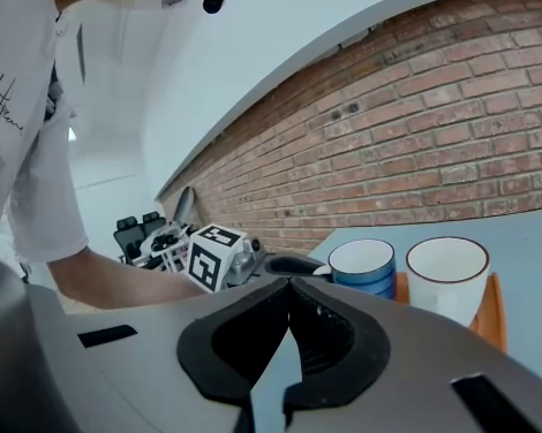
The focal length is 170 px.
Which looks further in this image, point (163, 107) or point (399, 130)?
point (163, 107)

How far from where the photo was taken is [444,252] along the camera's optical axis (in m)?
0.128

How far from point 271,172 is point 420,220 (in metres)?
0.671

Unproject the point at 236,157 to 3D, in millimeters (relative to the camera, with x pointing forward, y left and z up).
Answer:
(1027, 213, 359)

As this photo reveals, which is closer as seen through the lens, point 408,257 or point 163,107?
point 408,257

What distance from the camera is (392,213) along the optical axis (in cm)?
51.4

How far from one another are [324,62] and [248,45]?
0.333m

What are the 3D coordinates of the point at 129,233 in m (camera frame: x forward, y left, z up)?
(2.371, 2.187, -0.305)

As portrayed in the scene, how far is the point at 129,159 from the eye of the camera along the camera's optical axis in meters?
3.165

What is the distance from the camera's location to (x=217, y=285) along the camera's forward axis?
8.36 inches

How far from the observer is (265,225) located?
1.037 meters

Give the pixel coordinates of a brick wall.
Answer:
(466, 121)

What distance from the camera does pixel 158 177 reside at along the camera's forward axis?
2.371 metres

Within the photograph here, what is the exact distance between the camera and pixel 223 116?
0.796m

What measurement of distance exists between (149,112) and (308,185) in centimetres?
264.1

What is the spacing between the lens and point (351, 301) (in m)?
0.078

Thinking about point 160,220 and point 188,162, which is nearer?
point 188,162

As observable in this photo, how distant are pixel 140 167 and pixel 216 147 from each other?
3.312 m
